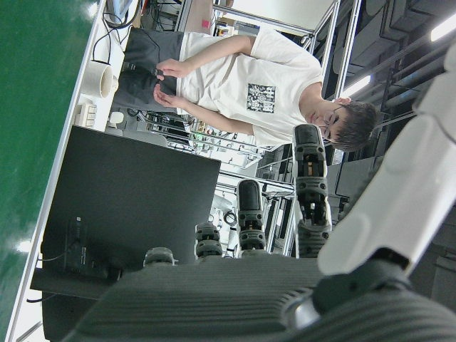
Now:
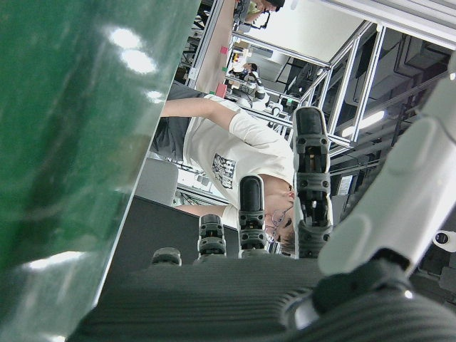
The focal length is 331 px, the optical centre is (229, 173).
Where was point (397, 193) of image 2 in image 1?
moved
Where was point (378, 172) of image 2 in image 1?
on the gripper
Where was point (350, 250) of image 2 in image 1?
on the gripper
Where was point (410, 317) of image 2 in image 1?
on the gripper
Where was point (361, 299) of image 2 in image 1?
on the gripper
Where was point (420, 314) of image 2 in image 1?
on the gripper
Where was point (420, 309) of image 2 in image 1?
on the gripper
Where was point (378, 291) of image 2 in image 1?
on the gripper
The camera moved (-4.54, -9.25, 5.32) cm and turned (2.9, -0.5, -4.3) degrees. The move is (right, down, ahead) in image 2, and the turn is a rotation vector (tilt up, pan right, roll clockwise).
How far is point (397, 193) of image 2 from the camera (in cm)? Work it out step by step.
Same point in image 1: it moved, so can't triangulate
Depth by eye: about 8.0 cm
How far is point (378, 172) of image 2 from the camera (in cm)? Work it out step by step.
Same point in image 1: it moves with the camera, so can't triangulate
Depth by eye: about 8.6 cm
